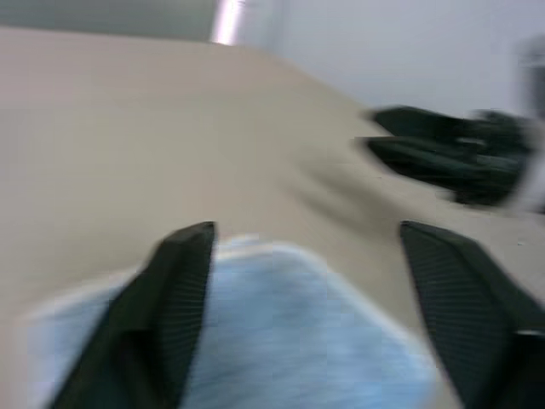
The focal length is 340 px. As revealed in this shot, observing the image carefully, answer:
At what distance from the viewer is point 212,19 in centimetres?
77.0

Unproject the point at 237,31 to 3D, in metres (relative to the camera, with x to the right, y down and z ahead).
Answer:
(-0.085, -0.420, 0.803)

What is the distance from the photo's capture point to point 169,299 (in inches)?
2.55

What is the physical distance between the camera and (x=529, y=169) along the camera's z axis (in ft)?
0.742

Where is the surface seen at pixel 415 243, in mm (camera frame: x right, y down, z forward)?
(40, 11, 94)

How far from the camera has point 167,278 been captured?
2.66 inches

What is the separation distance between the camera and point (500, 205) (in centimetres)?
24.2

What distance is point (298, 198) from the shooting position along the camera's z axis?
0.328m

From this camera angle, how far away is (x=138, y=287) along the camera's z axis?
66 mm

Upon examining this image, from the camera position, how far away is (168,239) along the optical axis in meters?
0.081

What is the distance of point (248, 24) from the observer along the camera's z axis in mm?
815

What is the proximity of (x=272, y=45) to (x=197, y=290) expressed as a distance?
2.770 feet

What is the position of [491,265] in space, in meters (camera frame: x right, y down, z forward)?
(0.046, 0.013, 0.070)
